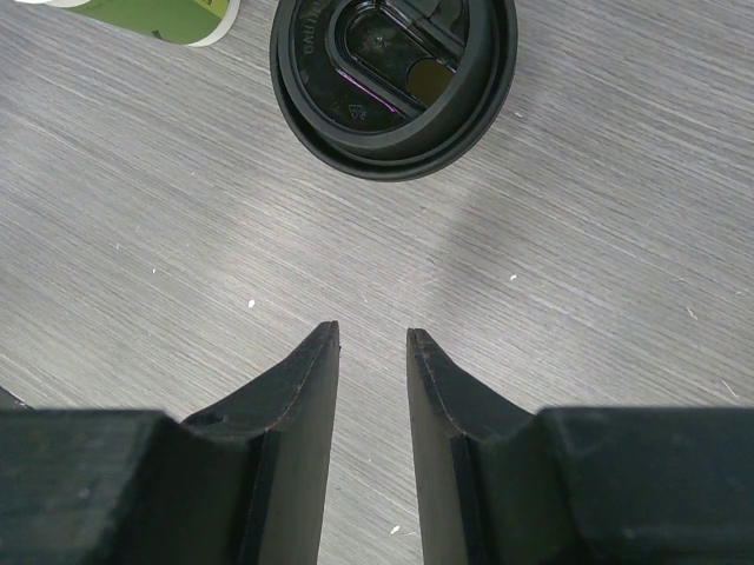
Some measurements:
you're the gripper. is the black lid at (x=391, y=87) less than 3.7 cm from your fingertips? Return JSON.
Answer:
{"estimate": false}
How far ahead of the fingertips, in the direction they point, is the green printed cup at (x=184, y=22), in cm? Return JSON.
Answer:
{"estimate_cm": 18.8}
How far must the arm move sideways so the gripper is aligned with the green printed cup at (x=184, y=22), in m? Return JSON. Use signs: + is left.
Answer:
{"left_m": 0.105}
